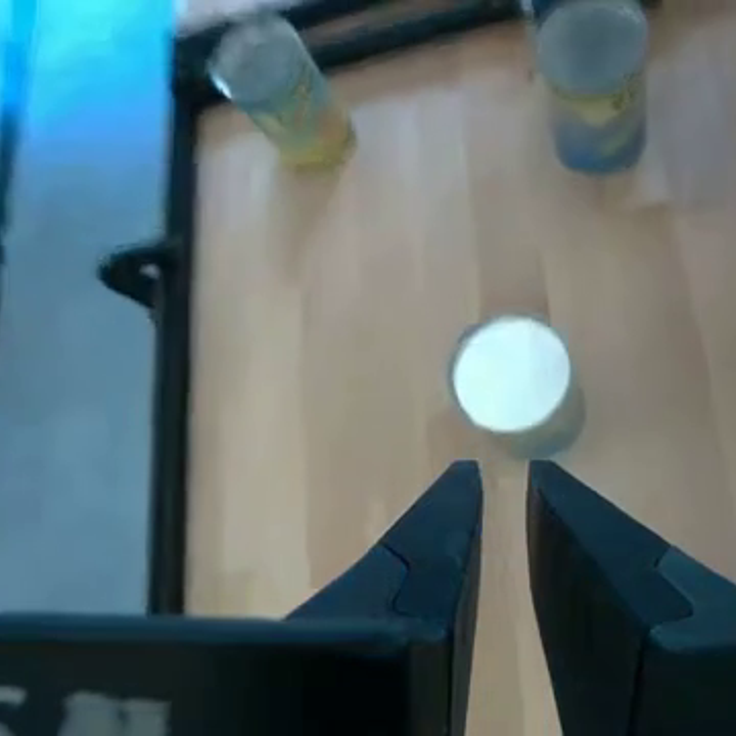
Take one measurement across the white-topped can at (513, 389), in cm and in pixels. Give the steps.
Actual span ≈ 6.2 cm
Edge pixels: (461, 409), (570, 369)
Span in pixels = √((570 − 461)² + (409 − 369)²) = 116 px
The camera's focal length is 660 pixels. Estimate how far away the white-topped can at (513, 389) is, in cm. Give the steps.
Distance from the camera = focal length × actual span / span in pixels = 660 × 6.2 / 116 = 35.3 cm
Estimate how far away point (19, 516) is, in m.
1.556
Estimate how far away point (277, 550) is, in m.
0.471
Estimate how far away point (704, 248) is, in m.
0.444
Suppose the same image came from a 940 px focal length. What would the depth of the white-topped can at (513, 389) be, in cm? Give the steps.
Distance from the camera = focal length × actual span / span in pixels = 940 × 6.2 / 116 = 50.2 cm
